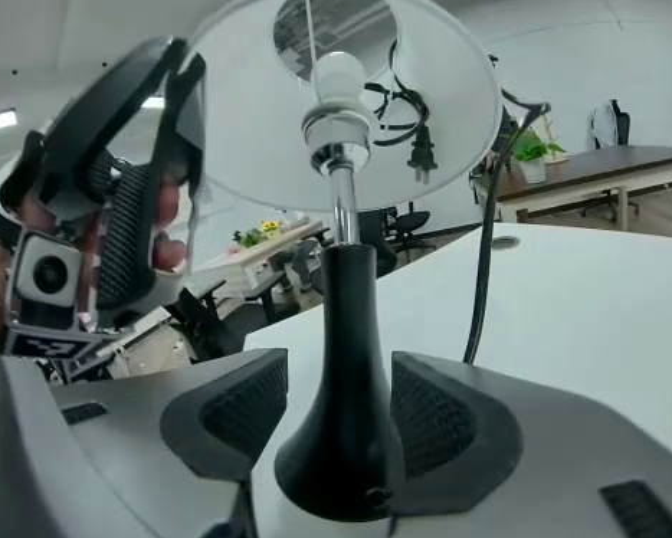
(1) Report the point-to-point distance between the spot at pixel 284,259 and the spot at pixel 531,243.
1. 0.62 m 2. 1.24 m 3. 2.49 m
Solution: 3
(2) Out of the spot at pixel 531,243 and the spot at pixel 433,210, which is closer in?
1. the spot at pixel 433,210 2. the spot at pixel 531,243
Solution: 2
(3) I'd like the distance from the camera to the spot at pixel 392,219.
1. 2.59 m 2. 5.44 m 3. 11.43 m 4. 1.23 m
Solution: 1
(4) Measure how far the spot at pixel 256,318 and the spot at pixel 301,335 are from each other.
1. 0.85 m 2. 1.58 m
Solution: 1
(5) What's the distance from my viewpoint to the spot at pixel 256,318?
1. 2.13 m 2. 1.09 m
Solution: 2
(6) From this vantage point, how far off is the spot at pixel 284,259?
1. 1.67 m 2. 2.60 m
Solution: 2
